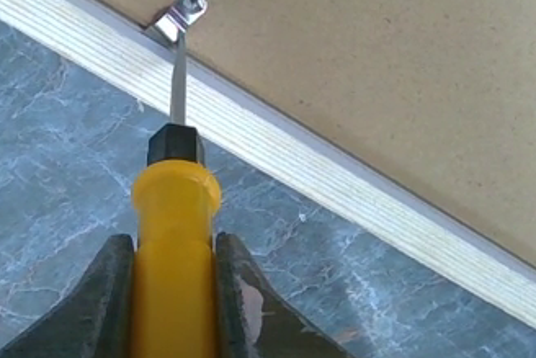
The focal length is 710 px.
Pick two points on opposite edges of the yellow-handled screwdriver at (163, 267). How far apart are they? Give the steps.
True span ≈ 1.4 cm
Edges: (134, 267), (214, 267)
Span in the image = 214 − 134 = 80 px
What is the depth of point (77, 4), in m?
0.188
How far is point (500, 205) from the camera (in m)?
0.233
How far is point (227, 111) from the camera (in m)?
0.207
